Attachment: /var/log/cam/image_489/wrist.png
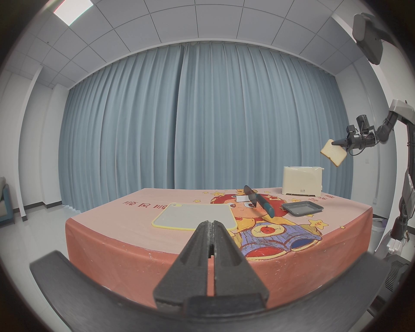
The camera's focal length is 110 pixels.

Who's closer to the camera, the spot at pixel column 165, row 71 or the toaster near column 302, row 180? the toaster near column 302, row 180
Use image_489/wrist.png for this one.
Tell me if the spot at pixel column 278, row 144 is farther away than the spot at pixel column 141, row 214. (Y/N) Y
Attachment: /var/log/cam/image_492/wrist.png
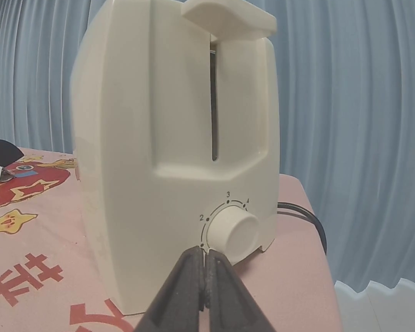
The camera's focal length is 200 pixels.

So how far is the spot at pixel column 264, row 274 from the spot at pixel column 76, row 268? 13 centimeters
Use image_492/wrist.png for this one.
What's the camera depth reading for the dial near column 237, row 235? 10 centimeters
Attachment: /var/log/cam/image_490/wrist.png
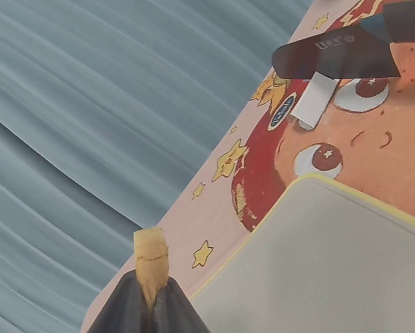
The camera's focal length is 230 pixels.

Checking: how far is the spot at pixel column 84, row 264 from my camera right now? 97 centimeters
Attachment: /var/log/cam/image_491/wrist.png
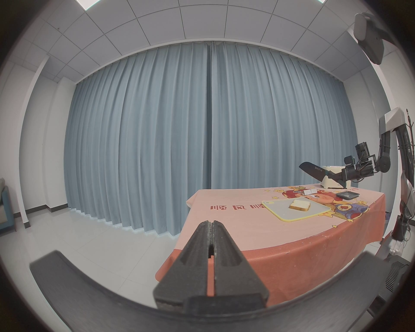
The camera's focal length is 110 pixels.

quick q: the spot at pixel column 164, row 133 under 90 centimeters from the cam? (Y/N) N
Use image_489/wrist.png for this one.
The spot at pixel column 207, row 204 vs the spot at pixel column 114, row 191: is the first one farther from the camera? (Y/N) N
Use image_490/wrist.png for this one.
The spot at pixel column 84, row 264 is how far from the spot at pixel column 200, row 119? 90 centimeters
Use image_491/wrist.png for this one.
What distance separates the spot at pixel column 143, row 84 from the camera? 124 centimeters
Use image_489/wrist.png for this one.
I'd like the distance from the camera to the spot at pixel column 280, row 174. 121 centimeters
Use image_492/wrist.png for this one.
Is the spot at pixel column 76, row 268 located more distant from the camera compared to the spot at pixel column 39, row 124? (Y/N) N
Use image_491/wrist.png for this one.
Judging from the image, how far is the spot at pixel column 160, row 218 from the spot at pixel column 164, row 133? 104 centimeters
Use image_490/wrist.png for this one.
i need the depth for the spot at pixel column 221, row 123 96 centimeters
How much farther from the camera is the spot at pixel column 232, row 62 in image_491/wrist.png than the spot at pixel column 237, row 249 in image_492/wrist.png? 112 centimeters
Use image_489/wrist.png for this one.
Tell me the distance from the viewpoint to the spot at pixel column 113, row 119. 125 centimeters
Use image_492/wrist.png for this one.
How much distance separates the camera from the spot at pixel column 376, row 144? 68 centimeters
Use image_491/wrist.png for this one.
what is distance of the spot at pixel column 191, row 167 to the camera 123 centimeters
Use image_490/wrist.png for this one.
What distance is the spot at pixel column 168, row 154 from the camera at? 95 centimeters
